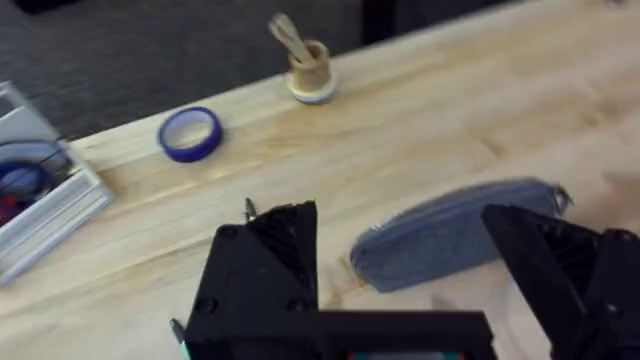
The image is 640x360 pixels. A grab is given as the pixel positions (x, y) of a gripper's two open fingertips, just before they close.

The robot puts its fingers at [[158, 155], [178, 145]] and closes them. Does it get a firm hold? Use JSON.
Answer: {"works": true}

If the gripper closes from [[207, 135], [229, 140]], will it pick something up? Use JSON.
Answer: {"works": true}

